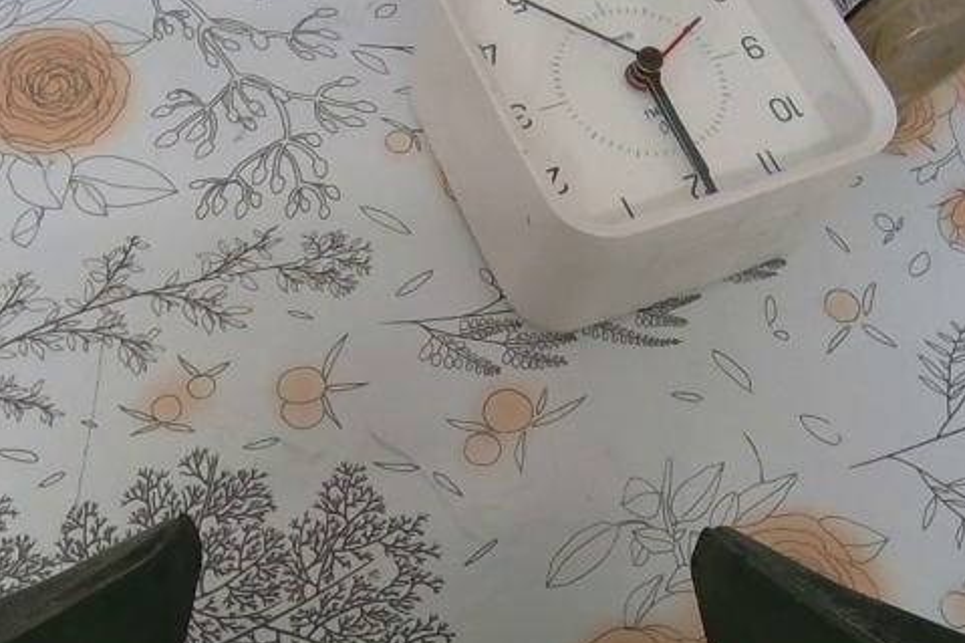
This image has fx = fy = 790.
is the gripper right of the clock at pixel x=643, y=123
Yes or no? No.
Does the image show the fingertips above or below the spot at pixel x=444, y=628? In the image, the fingertips are above the spot at pixel x=444, y=628.
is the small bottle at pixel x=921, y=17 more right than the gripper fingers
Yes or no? Yes.
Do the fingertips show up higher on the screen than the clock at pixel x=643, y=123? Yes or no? No.
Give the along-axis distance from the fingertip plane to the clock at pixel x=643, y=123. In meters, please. 0.082m along the approach axis.
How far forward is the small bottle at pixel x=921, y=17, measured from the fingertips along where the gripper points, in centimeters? 11.2cm ahead.
